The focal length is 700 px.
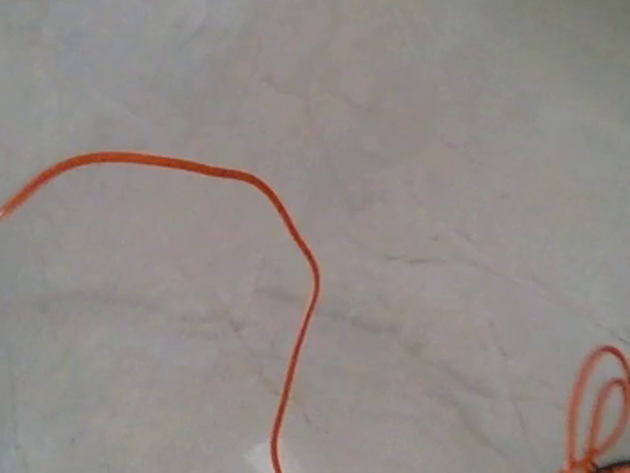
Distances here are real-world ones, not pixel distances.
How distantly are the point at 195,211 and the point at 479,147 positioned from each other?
128 millimetres

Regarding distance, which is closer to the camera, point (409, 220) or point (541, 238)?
point (541, 238)

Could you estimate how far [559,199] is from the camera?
9.38 inches

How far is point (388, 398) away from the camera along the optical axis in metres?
0.24

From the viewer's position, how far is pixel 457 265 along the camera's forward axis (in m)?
0.25

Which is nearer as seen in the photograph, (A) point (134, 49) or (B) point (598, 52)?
(B) point (598, 52)

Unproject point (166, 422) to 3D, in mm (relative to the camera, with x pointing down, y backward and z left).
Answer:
(77, -286, 62)

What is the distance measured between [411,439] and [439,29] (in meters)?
0.16

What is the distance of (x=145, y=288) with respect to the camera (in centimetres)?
31.5

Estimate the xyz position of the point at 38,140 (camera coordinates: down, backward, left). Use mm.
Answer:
(-53, -387, 152)

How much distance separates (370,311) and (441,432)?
52mm

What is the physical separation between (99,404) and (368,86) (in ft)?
0.59

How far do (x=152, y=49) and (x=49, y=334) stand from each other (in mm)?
153

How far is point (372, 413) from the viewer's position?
24.5 centimetres

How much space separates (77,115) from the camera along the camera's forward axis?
377 millimetres

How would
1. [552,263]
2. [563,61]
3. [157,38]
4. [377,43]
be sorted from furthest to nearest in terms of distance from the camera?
[157,38] → [377,43] → [563,61] → [552,263]

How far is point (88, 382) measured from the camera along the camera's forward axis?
314 millimetres

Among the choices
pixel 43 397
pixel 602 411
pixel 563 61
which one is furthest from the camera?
pixel 43 397

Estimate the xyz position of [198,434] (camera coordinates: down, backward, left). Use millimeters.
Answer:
(80, -277, 47)

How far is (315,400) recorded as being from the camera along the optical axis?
25.7cm

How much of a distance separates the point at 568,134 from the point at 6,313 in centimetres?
28.1

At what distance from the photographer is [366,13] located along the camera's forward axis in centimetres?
30.3

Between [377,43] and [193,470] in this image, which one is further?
[377,43]
